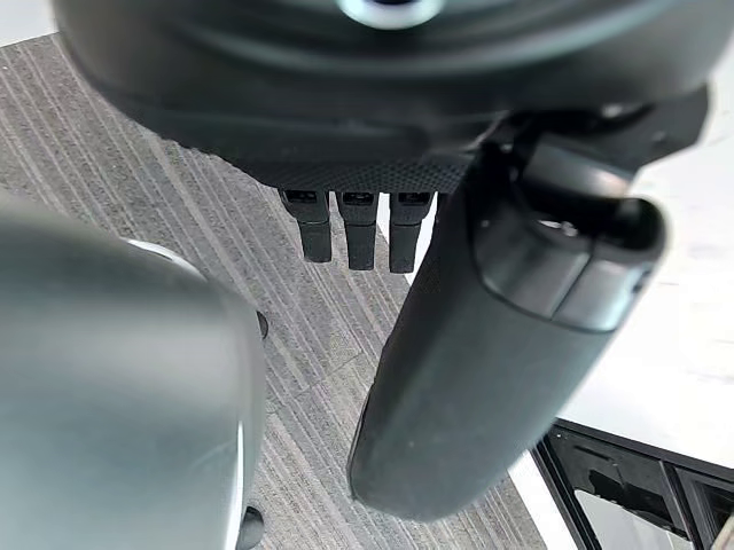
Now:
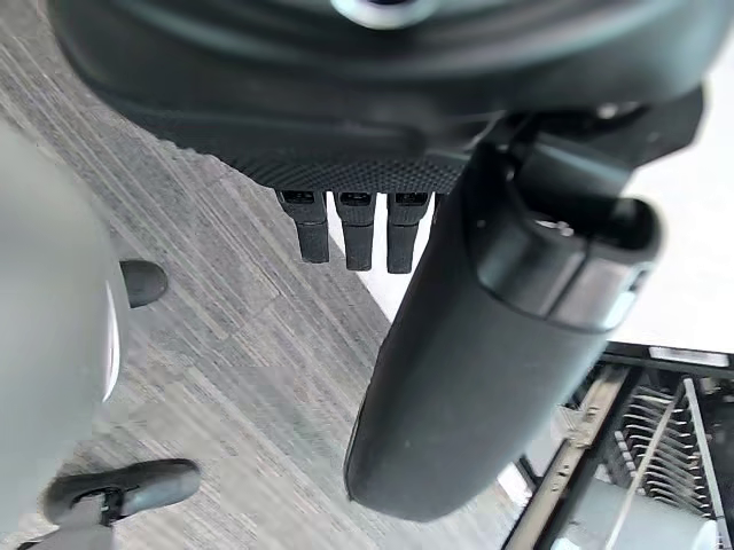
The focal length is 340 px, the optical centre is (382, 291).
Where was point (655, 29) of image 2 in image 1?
on the gripper
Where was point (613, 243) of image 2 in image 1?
on the gripper
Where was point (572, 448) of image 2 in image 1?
out of view
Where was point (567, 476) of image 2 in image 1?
out of view
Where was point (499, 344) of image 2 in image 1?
on the gripper
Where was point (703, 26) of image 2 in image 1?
on the gripper
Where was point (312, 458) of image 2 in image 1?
[370, 530]
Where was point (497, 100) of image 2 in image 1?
on the gripper
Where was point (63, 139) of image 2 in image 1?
[206, 199]
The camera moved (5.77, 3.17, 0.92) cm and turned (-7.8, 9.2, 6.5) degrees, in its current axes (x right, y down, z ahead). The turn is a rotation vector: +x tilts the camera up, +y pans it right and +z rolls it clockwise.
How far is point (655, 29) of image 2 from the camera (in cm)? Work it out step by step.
In image 1: it moves with the camera, so can't triangulate
Depth by eye: about 3.6 cm
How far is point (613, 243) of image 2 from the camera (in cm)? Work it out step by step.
In image 1: it moves with the camera, so can't triangulate
Depth by eye: about 4.3 cm
